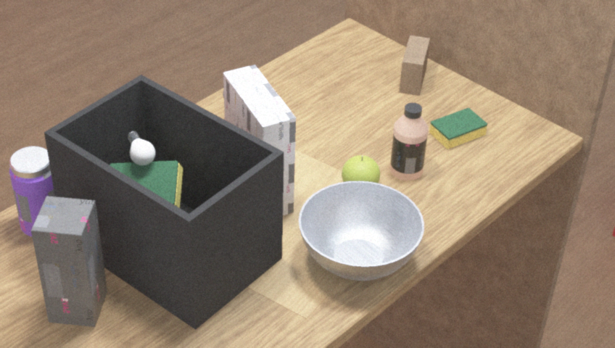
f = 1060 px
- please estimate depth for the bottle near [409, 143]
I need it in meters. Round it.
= 1.8
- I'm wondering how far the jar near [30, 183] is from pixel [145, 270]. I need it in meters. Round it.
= 0.2
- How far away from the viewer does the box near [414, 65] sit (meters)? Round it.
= 2.0
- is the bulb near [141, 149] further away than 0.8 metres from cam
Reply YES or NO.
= YES
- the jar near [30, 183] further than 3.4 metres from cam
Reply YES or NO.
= NO
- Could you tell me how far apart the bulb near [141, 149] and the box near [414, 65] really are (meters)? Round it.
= 0.6
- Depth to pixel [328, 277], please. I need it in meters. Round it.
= 1.7
